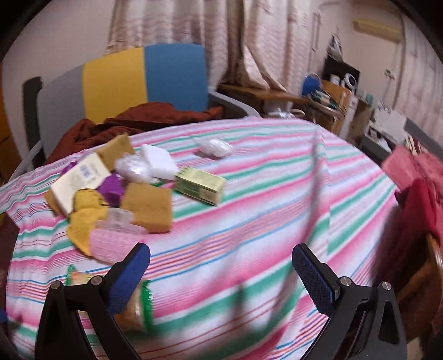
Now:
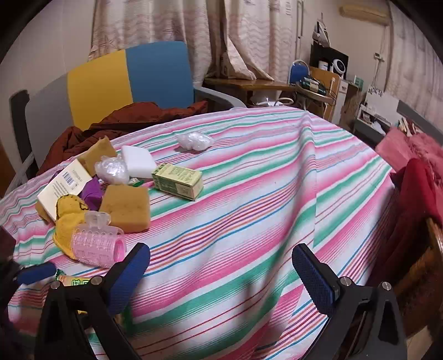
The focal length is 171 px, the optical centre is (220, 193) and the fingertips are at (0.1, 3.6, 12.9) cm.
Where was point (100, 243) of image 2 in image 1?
[122, 241]
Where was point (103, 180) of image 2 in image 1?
[123, 177]
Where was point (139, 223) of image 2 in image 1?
[161, 224]
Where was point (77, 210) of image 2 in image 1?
[96, 205]
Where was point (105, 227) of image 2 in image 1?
[129, 226]
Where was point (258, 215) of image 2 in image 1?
[277, 224]
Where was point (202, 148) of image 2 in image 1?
[221, 155]
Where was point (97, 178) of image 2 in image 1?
[116, 174]
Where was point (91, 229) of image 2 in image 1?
[113, 226]
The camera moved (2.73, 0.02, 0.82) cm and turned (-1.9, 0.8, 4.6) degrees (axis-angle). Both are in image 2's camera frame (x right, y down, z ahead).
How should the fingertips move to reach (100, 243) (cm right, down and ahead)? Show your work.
Match in image 1: (122, 241)
Lens distortion: too large to triangulate
Estimated depth ~ 13.9 cm
Right of the camera ~ -12.5 cm
Down from the camera ~ 5.2 cm
Offset = (right, down, depth) - fingertips = (-12.5, 5.2, 13.9) - (0.1, 3.6, 12.9) = (-12.6, 1.6, 1.0) cm
Between the fingers? no
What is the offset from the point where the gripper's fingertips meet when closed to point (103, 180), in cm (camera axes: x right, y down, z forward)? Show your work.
Match in image 1: (123, 177)
Lens distortion: too large to triangulate
Estimated depth ~ 20.5 cm
Right of the camera ~ -16.9 cm
Down from the camera ~ -1.9 cm
Offset = (right, down, depth) - fingertips = (-16.9, -1.9, 20.5) - (0.1, 3.6, 12.9) = (-17.0, -5.5, 7.6) cm
Between the fingers? no
